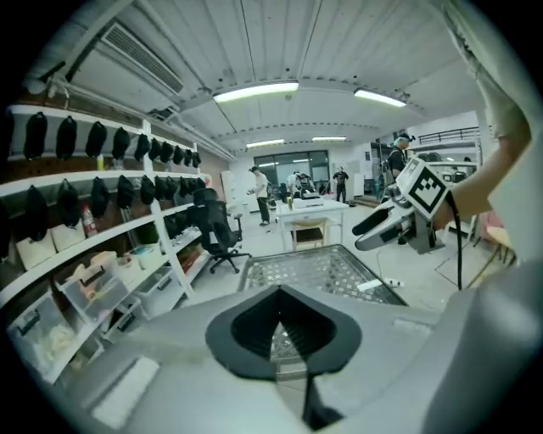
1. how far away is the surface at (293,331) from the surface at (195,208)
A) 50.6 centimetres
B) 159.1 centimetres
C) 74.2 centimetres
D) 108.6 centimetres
B
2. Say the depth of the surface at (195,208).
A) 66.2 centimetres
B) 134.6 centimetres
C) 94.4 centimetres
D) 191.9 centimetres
B
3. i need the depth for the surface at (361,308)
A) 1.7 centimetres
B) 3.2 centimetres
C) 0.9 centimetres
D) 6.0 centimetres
D
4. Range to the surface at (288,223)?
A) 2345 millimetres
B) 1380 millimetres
B
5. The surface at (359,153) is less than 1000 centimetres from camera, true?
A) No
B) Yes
B
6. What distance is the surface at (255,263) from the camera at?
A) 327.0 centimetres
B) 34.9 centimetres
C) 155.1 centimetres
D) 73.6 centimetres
D
